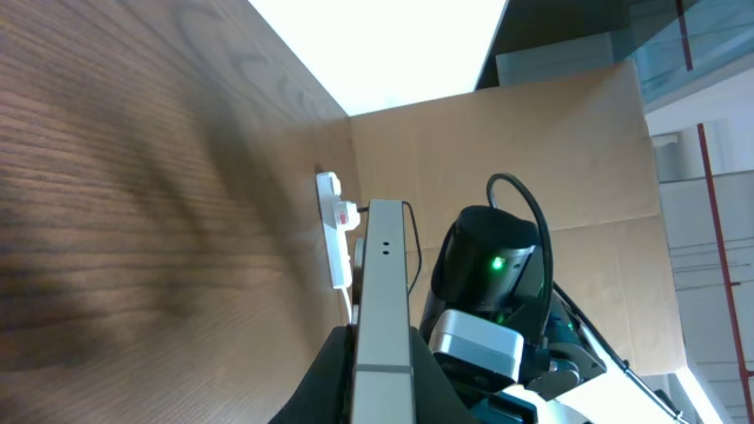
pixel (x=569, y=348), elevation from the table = 278 mm.
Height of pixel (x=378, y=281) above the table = 173 mm.
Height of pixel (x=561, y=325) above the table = 278 mm.
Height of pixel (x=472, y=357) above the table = 197 mm.
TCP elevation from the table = 169 mm.
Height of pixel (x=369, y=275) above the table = 171 mm.
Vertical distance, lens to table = 188 mm.
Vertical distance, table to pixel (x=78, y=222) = 0 mm.
